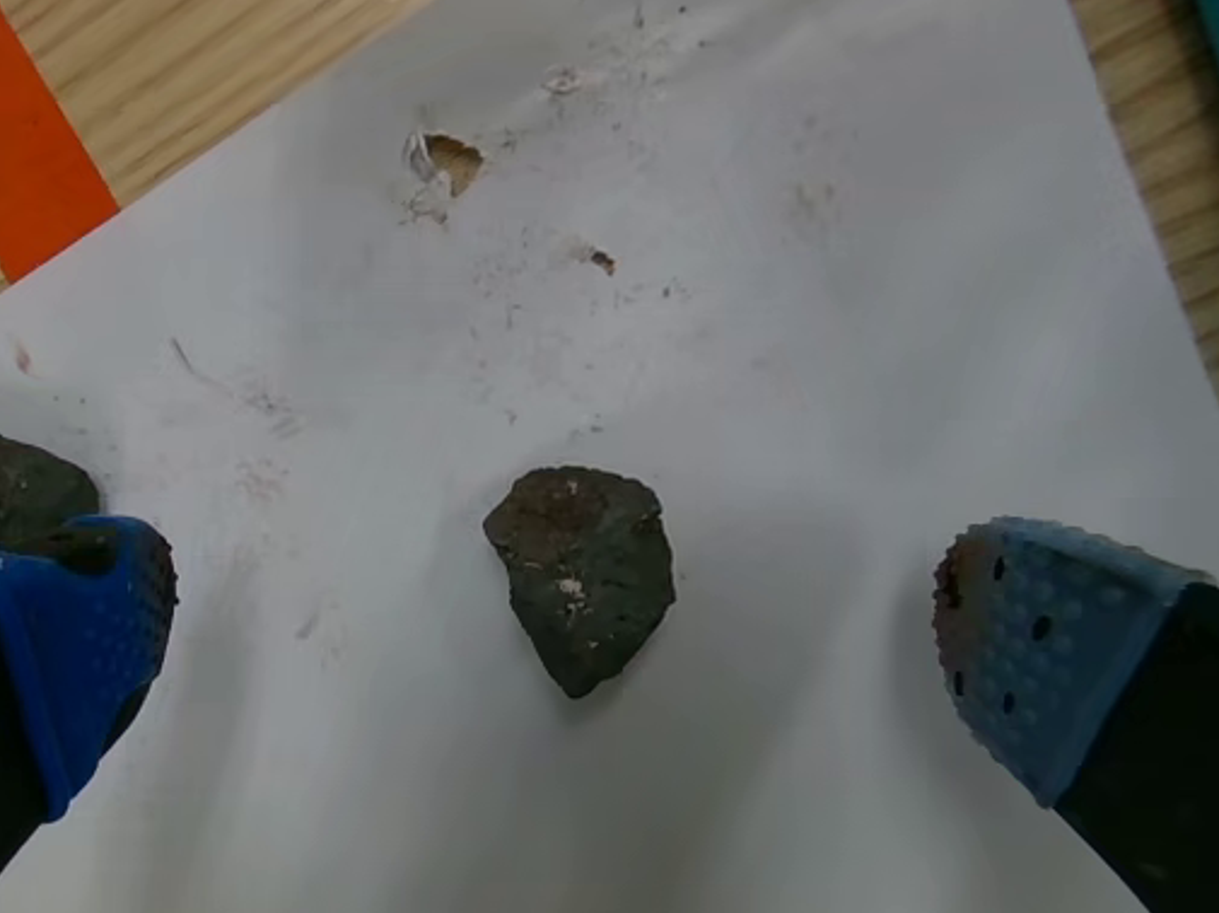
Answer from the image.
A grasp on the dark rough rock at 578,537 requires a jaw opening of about 2.1 cm.
